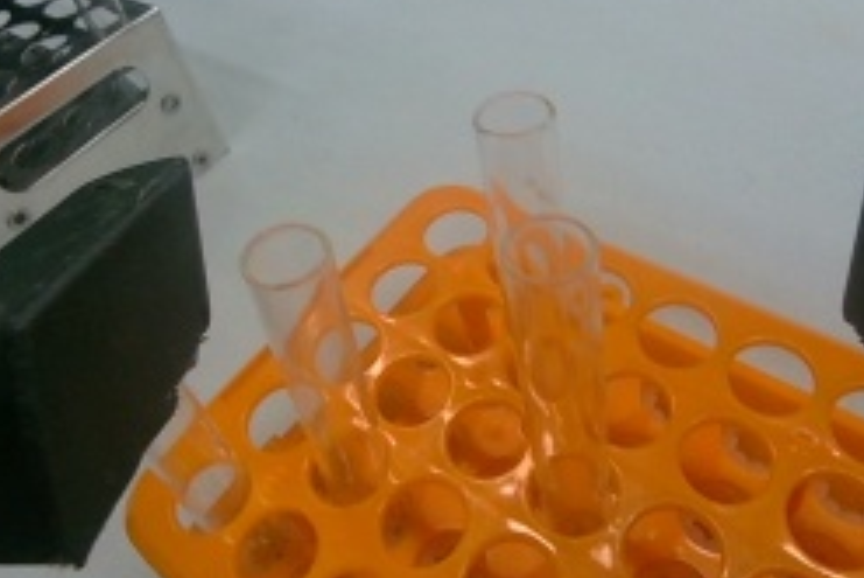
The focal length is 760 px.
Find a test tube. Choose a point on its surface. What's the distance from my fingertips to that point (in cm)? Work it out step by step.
Where the fingertips would meet: pixel (530, 257), depth ≈ 11.2 cm
Test tube: pixel (288, 267), depth ≈ 12.9 cm
Forward = object depth - fingertip depth = 12.9 - 11.2 = 1.7 cm
Right of the fingertips ≈ -4.0 cm
Down from the fingertips ≈ 0.3 cm
Straight-line distance = √(forward² + right² + down²) = √(1.7² + (-4.0)² + 0.3²) = 4.4 cm
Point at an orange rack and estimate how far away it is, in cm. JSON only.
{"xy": [809, 509], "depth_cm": 15.0}
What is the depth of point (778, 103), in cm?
29.6
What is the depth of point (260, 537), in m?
0.164
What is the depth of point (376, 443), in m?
0.159
